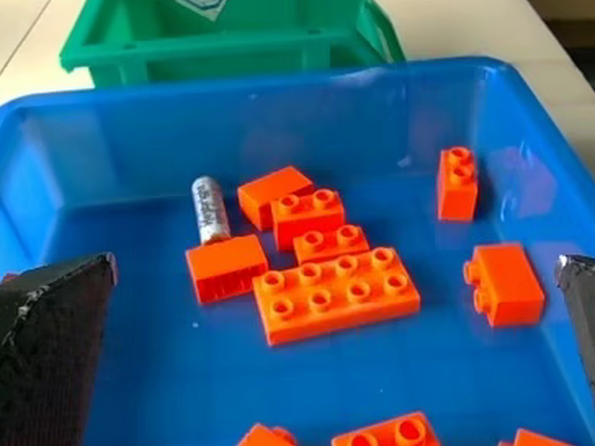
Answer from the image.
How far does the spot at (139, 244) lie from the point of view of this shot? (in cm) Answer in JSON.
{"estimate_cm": 29}

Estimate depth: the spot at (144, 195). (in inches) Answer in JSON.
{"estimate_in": 12}

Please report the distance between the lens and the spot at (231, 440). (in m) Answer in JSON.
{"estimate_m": 0.22}

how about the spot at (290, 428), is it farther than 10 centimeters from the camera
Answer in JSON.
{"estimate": true}

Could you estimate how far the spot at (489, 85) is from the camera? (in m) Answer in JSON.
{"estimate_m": 0.30}

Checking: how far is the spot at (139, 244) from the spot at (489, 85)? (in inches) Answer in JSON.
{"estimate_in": 7}

